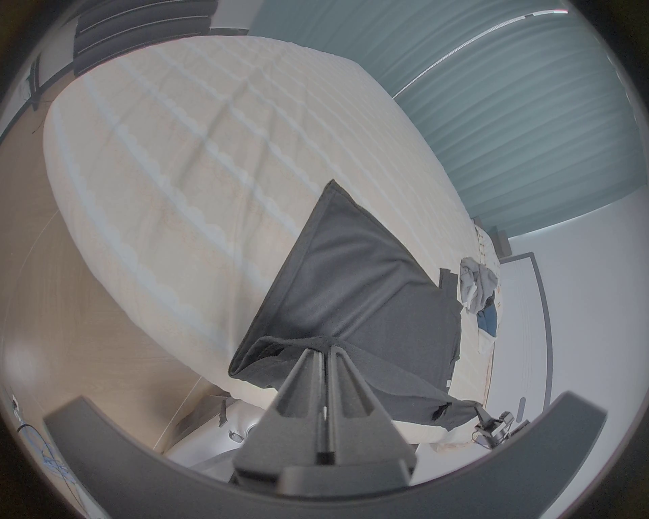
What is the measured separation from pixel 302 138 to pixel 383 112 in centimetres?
57.8

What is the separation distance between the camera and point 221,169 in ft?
0.581

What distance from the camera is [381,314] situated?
0.258 m

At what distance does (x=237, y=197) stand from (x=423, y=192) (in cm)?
57.9

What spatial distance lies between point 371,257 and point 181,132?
321 millimetres

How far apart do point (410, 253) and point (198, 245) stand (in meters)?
0.361

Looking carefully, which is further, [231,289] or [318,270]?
[318,270]

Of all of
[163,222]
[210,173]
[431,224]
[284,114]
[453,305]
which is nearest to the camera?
[163,222]

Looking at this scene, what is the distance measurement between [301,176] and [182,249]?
184 millimetres

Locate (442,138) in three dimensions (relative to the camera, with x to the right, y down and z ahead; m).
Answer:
(0.967, -0.983, 1.072)

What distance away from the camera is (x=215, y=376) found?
0.138 metres

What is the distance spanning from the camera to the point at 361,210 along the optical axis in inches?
11.33

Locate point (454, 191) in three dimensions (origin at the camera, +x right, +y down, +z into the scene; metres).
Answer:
(0.884, -0.464, 0.967)

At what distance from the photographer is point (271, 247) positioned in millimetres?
196

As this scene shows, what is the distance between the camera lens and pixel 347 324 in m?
0.219

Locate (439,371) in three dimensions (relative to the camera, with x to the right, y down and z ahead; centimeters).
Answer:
(30.2, 29.0, 35.3)

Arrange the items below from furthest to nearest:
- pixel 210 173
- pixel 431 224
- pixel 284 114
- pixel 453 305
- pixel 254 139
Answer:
pixel 431 224
pixel 453 305
pixel 284 114
pixel 254 139
pixel 210 173

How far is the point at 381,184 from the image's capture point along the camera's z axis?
1.202 feet

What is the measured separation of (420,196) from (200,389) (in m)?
0.933

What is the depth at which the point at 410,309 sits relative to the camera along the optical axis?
1.006 feet

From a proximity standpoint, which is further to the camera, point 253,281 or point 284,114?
point 284,114

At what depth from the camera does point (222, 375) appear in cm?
14.1

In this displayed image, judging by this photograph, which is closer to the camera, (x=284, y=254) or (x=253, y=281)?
(x=253, y=281)
